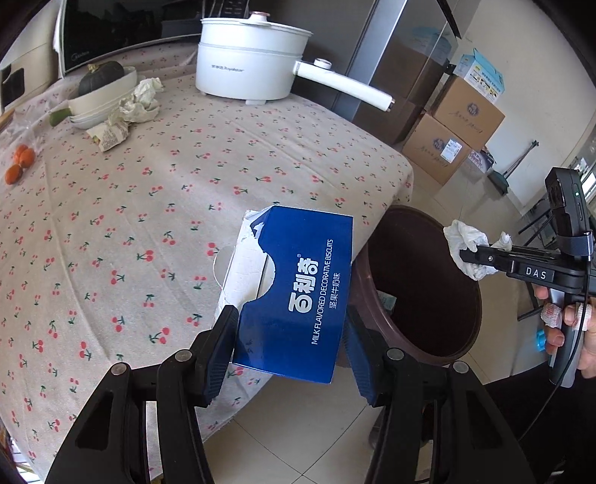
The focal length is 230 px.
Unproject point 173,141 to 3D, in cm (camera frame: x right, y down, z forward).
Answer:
(-17.2, -14.3, 26.8)

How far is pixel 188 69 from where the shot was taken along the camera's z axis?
1.410ft

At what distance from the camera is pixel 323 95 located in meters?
0.57

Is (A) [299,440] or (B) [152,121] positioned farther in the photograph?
(A) [299,440]

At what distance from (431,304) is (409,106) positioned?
3.131ft

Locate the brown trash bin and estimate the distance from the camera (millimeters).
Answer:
[460,336], 284 millimeters

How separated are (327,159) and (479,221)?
4.617ft

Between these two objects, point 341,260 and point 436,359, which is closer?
point 341,260

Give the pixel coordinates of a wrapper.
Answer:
(109, 135)

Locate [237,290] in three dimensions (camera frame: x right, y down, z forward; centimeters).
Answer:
(-3.0, 2.4, 10.9)

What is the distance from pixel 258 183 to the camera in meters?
0.25

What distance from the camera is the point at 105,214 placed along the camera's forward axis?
0.18 metres

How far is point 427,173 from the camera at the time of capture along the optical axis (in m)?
1.19

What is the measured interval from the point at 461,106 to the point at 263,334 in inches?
53.40

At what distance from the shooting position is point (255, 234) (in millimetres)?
124

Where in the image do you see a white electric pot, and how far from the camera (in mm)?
(252, 61), 318 mm

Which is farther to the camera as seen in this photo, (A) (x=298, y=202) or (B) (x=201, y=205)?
(A) (x=298, y=202)

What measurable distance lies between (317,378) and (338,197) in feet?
0.73

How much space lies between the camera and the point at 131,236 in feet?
0.60

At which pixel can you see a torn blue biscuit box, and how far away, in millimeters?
[298, 291], 104 millimeters

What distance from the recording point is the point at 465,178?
58.80 inches
